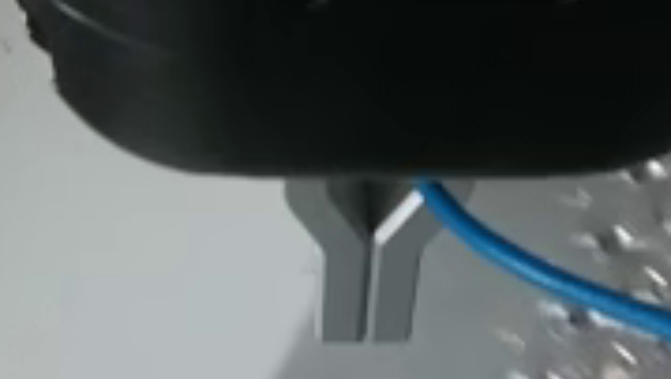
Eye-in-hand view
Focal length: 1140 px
**Quick one: depth of point <196, 264>? No need to be exact. Write numbers in words.**
Two hundred ninety-six millimetres.

**Tell me how far into the scene point <657, 234> sits, measured from the camera. No need to be exact. Write numbers in words.**
Two hundred sixty-two millimetres.

**Which of these two is further from the camera: point <320, 369>, point <13, 287>?**
Point <13, 287>.

